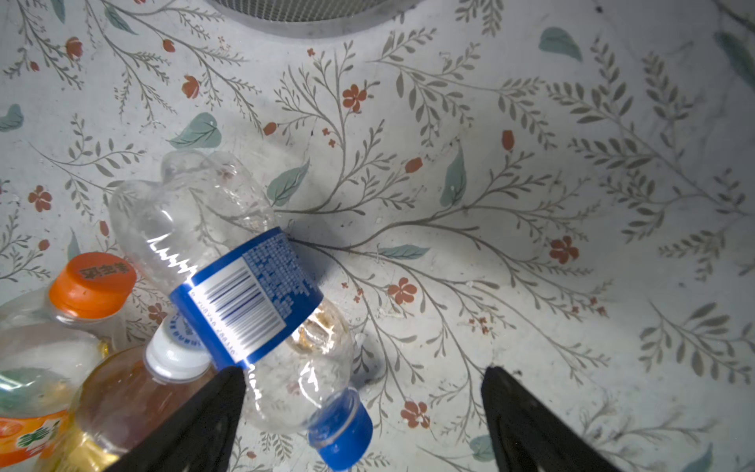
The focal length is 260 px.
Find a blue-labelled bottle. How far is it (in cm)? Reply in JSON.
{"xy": [200, 235], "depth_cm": 11.1}
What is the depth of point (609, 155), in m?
0.136
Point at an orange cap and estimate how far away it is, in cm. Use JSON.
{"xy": [90, 290], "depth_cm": 13.4}
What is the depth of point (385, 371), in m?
0.165
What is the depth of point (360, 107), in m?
0.146
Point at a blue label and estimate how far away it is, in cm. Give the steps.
Position in the image: (245, 302)
Opposite edges: (221, 257), (279, 342)
Span in pixels = √((279 - 221)² + (342 - 257)²) = 103 px
True span ≈ 4.0 cm
Depth = focal length × true span / span in pixels = 260 × 4.0 / 103 = 10.1 cm
